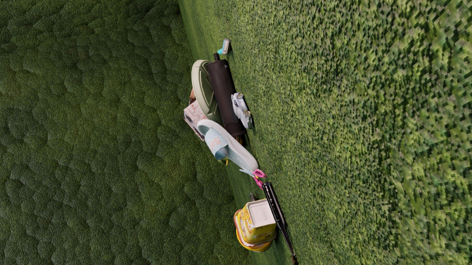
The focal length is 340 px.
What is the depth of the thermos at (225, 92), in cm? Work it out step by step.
Edge pixels: (215, 60), (238, 135)
True span across the view ≈ 25.2 cm
Span in the image = sqrt((238 - 215)^2 + (135 - 60)^2) = 78 px
Distance from the camera = focal length * true span / span in the image = 340 * 25.2 / 78 = 109.8 cm
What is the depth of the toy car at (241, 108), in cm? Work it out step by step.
Edge pixels: (234, 93), (249, 129)
True span across the view ≈ 10.7 cm
Span in the image = sqrt((249 - 234)^2 + (129 - 93)^2) = 39 px
Distance from the camera = focal length * true span / span in the image = 340 * 10.7 / 39 = 93.3 cm
